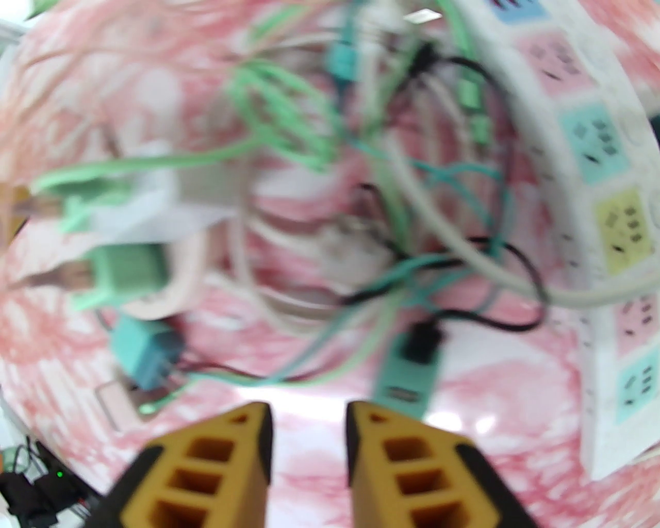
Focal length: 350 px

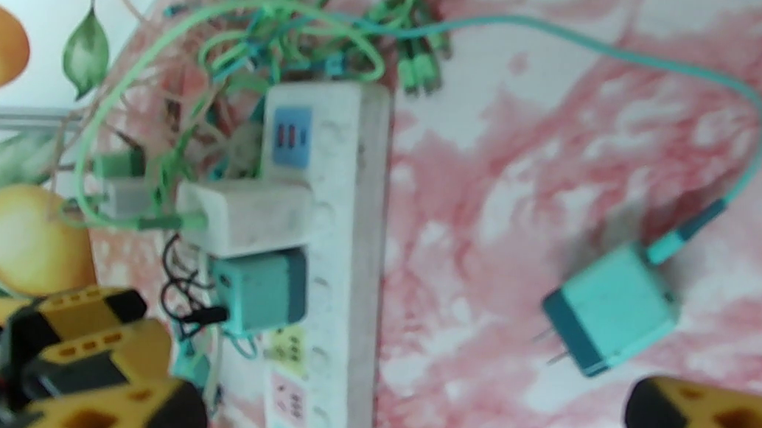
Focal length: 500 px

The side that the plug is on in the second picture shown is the right.
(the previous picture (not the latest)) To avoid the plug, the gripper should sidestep right.
